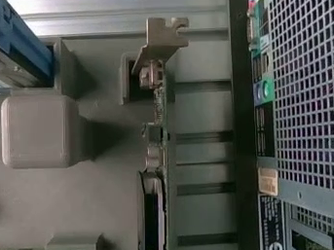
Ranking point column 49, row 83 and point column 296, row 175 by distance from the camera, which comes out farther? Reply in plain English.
That would be point column 49, row 83.

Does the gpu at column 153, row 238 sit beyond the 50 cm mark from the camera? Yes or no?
no

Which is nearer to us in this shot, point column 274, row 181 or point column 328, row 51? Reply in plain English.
It's point column 328, row 51.

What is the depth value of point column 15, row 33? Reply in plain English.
Estimated at 18.0 cm.

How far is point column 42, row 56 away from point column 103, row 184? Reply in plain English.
It comes to 10.6 cm.

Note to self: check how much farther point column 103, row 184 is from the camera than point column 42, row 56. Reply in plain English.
Roughly 5.4 cm.

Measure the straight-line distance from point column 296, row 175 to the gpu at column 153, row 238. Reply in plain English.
approx 8.8 cm

